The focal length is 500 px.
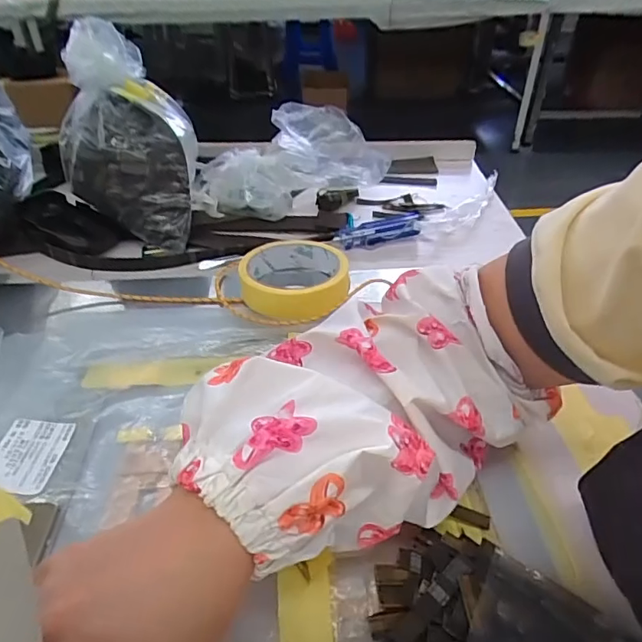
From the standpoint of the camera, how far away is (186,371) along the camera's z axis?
0.364 metres

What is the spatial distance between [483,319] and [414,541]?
121mm

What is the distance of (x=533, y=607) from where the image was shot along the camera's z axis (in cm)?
22.6

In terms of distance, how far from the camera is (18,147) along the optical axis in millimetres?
514

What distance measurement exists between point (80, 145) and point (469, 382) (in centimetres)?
40.1

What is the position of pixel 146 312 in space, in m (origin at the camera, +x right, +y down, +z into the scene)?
(-0.144, -0.007, 0.415)

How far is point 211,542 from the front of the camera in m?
0.192

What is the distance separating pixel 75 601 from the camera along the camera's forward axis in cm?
17.4

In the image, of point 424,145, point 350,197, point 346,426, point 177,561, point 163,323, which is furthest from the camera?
point 424,145

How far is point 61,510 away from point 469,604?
0.219 meters

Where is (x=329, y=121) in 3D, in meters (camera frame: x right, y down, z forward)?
(0.009, -0.222, 0.558)

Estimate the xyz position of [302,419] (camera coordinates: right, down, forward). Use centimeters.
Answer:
(-0.8, 4.1, 21.1)

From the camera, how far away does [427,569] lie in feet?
0.793

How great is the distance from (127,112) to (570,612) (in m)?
0.512

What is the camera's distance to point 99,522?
0.271 meters

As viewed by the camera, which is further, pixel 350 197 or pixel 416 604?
pixel 350 197

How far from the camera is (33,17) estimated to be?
2.142 metres

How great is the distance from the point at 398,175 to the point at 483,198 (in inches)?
4.59

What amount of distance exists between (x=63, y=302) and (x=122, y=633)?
31.7 centimetres

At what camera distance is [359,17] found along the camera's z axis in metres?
2.524

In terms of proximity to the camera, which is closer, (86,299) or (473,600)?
(473,600)

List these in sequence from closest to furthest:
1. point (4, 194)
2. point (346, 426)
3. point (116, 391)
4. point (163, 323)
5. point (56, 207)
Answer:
point (346, 426) → point (116, 391) → point (163, 323) → point (4, 194) → point (56, 207)

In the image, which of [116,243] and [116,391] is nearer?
[116,391]
